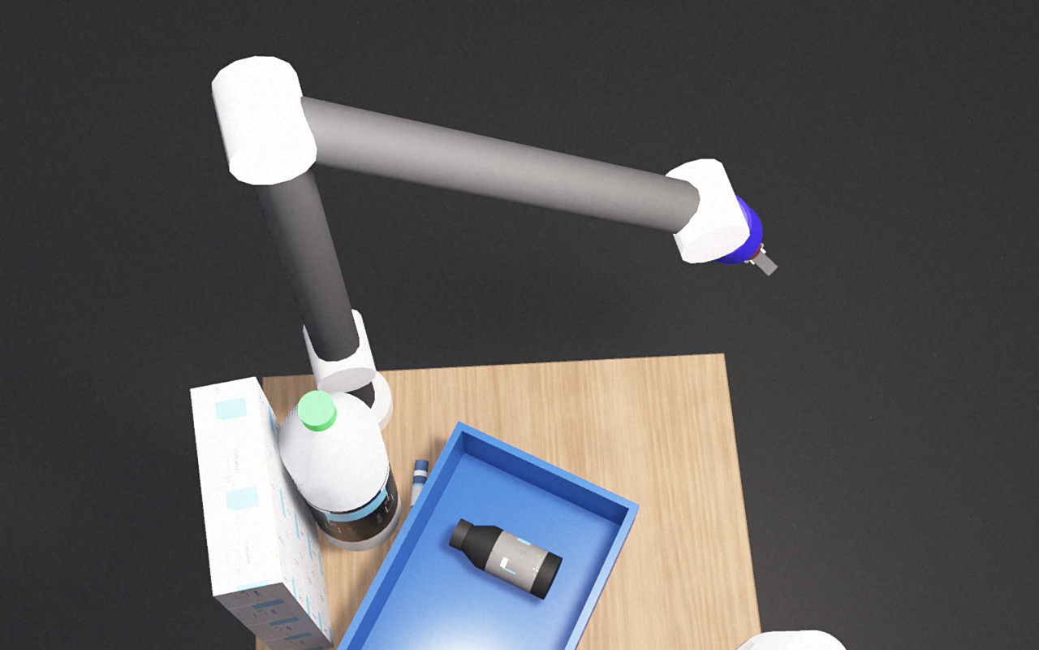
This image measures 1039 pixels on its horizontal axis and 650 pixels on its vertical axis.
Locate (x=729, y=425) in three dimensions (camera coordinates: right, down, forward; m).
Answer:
(0.225, 0.108, 1.340)

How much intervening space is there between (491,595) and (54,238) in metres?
1.240

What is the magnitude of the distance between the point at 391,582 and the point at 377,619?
4.2cm

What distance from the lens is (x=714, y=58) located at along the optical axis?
2.297 meters

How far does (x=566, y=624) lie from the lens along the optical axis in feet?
4.105

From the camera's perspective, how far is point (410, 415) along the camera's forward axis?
4.403 feet

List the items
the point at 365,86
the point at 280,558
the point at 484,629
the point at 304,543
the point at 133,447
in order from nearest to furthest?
the point at 280,558
the point at 304,543
the point at 484,629
the point at 133,447
the point at 365,86

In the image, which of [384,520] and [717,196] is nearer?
[717,196]

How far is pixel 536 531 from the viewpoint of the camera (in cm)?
128.9

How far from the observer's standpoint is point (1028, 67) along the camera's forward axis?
7.520ft

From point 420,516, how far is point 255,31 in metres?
1.361

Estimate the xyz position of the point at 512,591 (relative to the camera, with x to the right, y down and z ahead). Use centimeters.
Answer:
(-0.7, 26.9, 126.4)

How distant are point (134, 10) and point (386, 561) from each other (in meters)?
1.513

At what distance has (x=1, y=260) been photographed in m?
2.122

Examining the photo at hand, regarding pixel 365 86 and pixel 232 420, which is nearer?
pixel 232 420

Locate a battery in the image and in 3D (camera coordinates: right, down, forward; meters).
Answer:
(419, 478), at (-0.104, 0.160, 1.299)

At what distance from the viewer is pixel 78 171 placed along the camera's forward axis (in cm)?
219.3

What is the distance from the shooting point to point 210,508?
984 millimetres
